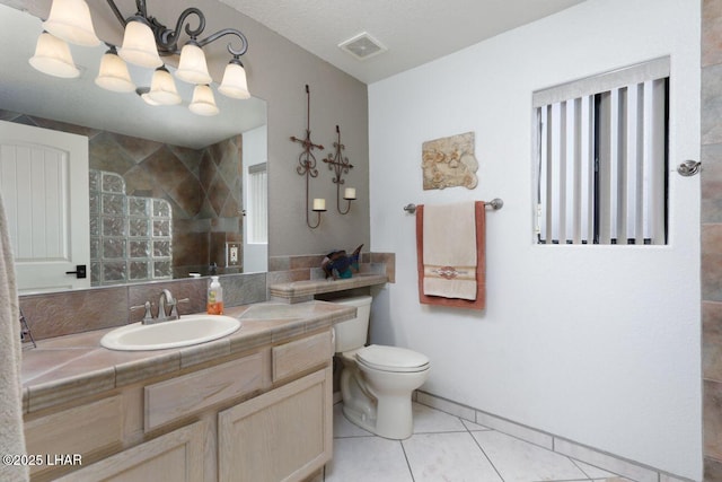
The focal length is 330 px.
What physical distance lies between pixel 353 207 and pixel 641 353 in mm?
1869

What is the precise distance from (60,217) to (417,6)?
192 cm

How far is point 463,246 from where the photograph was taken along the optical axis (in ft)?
6.81

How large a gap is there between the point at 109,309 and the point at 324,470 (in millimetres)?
1237

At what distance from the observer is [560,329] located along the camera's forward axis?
182 cm

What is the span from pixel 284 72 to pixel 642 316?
2331mm

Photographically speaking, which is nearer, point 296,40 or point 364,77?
point 296,40

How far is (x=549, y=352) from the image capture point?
6.06 ft

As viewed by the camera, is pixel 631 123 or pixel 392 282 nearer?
pixel 631 123

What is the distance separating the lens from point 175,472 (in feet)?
3.40

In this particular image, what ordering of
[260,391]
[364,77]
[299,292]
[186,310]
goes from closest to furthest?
1. [260,391]
2. [186,310]
3. [299,292]
4. [364,77]

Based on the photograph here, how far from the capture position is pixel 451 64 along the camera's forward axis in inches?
86.8

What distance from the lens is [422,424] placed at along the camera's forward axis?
2.08 m

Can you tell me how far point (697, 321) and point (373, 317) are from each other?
1.83 metres

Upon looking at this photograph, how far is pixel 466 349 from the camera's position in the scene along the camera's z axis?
2.15m

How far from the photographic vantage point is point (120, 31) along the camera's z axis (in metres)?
1.37

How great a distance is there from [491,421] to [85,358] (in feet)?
6.87

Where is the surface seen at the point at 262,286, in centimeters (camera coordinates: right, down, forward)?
(-56, 26, 187)

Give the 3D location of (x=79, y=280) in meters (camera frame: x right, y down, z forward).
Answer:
(-1.09, 0.15, 1.27)

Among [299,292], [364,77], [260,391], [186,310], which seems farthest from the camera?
[364,77]

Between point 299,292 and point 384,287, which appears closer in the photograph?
point 299,292

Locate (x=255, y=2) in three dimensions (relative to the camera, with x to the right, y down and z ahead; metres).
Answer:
(-0.55, -1.24, 1.72)

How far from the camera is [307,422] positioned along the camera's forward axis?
1474 mm
